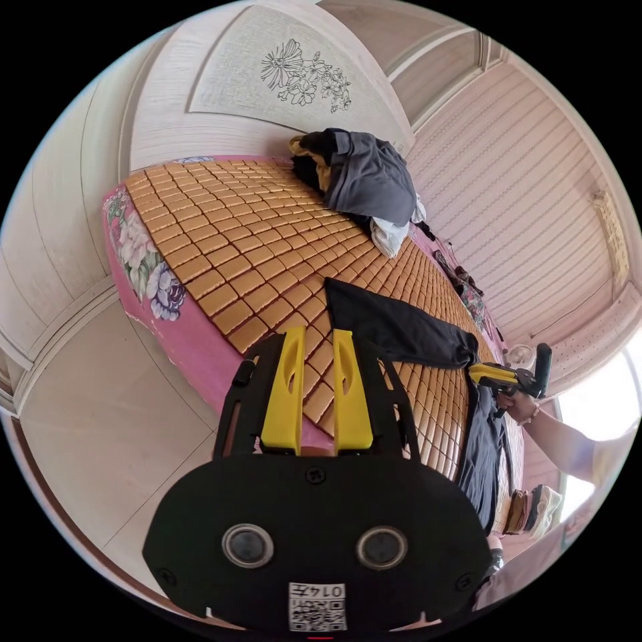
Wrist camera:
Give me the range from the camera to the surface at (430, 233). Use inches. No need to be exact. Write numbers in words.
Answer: Forty-three inches
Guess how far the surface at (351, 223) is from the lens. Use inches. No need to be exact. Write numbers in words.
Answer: Fifteen inches
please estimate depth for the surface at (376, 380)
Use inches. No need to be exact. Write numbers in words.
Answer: Three inches
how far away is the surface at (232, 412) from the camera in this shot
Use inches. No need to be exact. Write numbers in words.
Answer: Three inches
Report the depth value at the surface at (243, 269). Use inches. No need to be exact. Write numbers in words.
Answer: Seven inches
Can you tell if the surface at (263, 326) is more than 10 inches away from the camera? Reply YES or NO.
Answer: NO
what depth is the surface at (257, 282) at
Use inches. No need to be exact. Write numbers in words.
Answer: Seven inches
